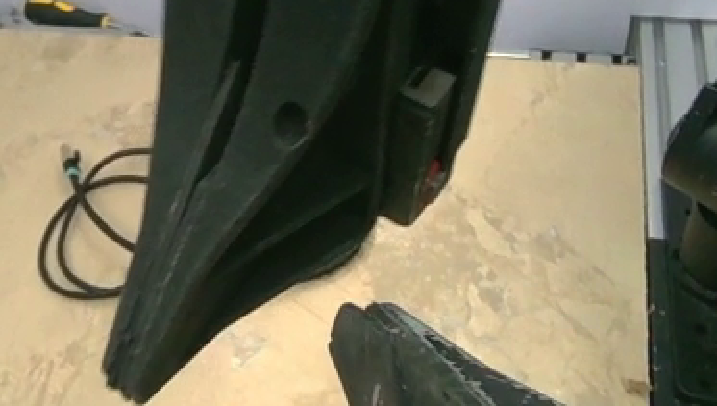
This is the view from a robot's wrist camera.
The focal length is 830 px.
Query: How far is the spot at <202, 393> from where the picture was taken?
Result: The camera is 53.6 centimeters from the spot at <202, 393>.
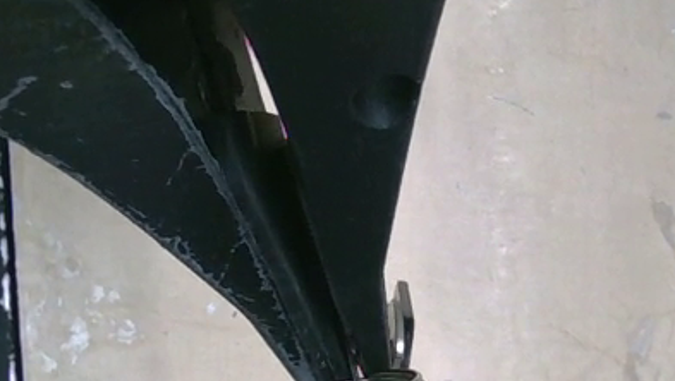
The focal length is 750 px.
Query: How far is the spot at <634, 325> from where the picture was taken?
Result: The camera is 45.2 centimeters from the spot at <634, 325>.
